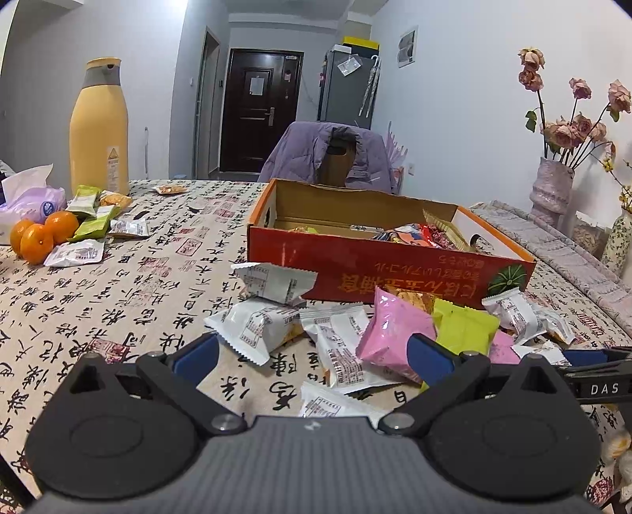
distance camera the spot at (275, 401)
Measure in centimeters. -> around 17.4 centimeters
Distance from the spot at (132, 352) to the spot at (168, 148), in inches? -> around 106.0 inches
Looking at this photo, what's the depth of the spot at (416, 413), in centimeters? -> around 6.2 centimeters
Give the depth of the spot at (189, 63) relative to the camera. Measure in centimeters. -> around 228.7 centimeters
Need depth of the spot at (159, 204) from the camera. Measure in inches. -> around 19.5 inches
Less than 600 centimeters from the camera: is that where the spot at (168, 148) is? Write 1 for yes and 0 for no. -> 1
